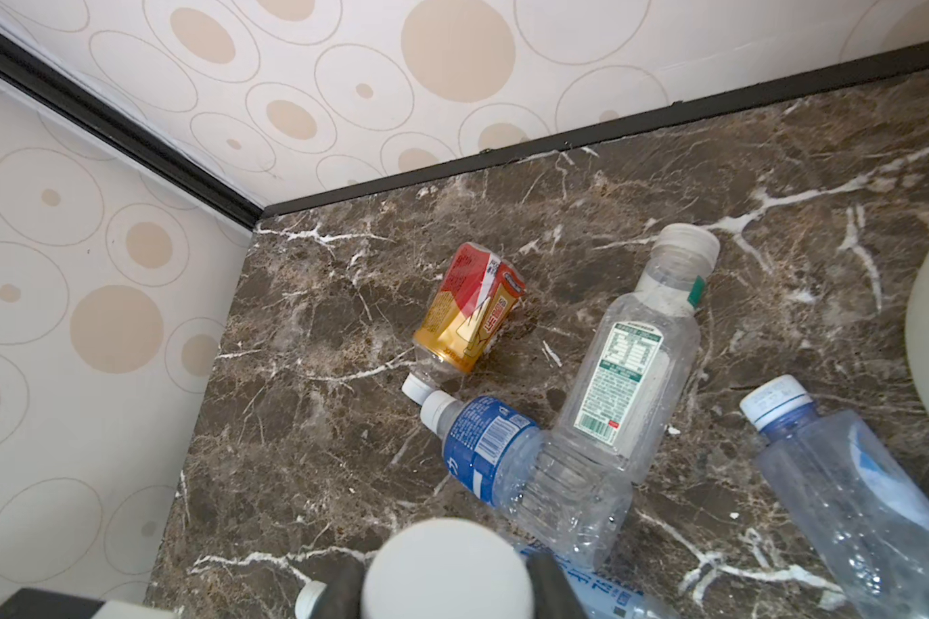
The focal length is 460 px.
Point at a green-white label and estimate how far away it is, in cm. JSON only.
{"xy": [635, 341], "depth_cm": 28.6}
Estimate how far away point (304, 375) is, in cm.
52.0
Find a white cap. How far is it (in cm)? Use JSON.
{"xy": [445, 589], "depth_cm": 8.1}
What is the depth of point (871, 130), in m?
0.311
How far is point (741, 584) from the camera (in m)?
0.269
